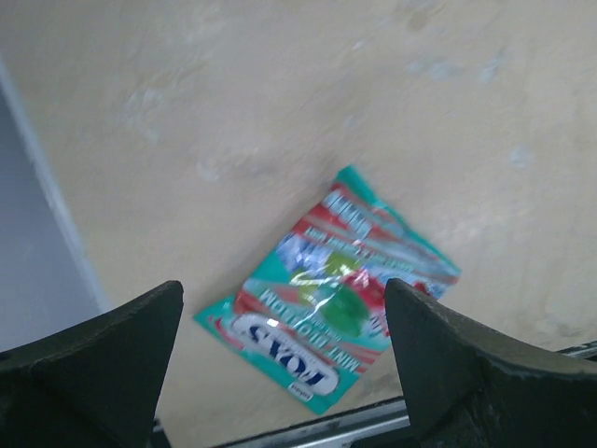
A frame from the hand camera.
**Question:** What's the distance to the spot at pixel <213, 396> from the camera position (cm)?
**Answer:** 31.0

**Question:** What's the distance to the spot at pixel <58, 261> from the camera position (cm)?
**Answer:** 27.1

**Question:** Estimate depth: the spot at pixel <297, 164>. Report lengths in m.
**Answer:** 0.268

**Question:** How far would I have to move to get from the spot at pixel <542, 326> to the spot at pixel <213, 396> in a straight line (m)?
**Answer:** 0.292

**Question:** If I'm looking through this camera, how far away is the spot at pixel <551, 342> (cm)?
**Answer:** 31.7

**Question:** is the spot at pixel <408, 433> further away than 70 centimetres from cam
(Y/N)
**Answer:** N

